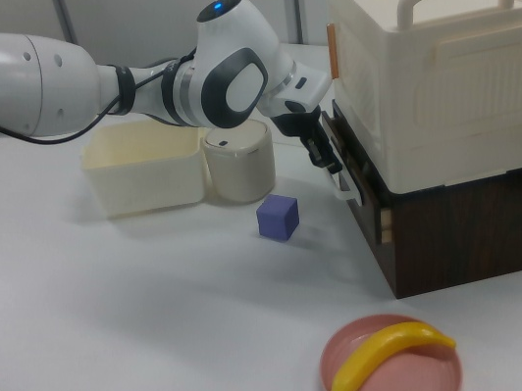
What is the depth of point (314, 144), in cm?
92.6
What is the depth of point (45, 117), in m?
0.608
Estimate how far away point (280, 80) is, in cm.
84.8
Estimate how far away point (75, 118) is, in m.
0.633
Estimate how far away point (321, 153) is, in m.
0.923
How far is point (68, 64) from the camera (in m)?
0.617
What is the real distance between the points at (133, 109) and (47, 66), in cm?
22.1
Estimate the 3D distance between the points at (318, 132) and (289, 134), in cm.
5.0
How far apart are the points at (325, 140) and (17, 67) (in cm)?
49.9
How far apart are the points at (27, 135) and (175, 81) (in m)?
0.230
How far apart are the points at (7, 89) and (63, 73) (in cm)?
5.8
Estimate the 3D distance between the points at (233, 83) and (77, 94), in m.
0.213
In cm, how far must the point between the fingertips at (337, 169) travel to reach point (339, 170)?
1.7
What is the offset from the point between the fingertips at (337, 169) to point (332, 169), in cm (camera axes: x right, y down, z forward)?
-1.0, 0.0, -2.1
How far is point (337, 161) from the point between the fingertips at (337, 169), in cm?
2.5
